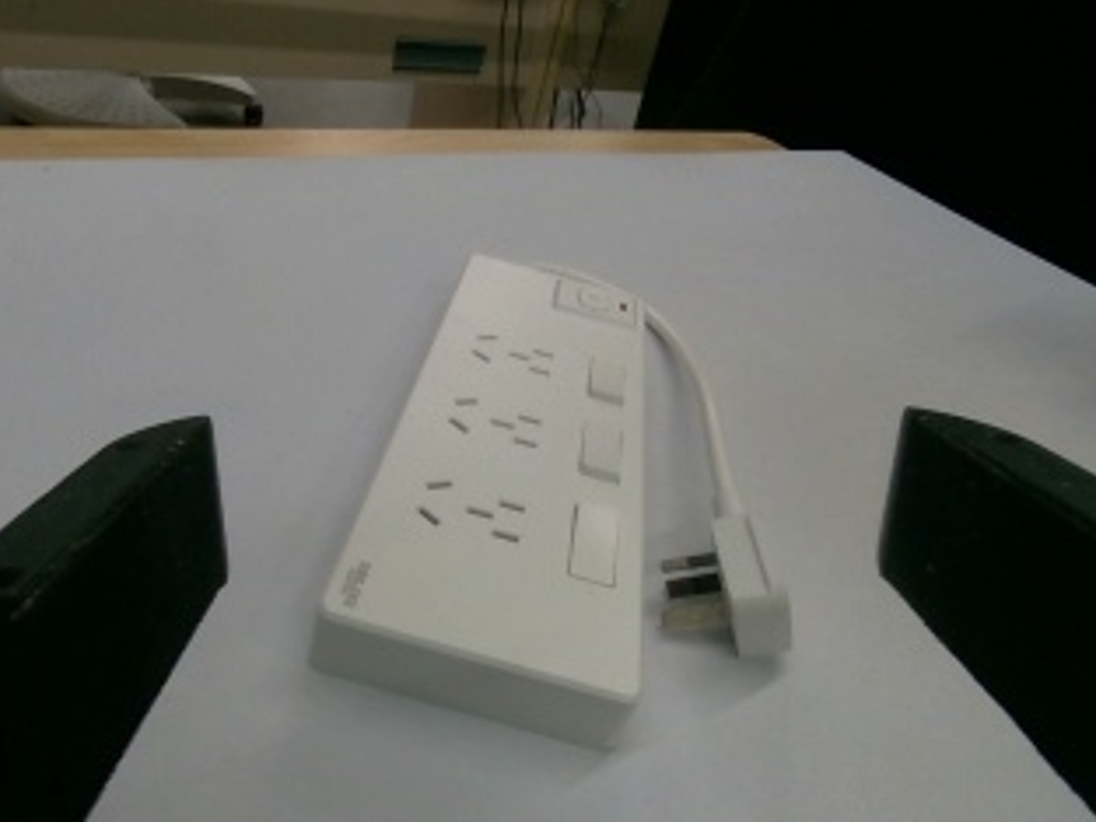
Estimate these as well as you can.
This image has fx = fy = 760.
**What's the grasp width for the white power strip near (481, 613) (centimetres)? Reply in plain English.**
Around 8.2 centimetres across.

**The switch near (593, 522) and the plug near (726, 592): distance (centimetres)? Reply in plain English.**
Around 4.3 centimetres.

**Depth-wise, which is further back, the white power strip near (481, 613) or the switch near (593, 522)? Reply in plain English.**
The switch is more distant.

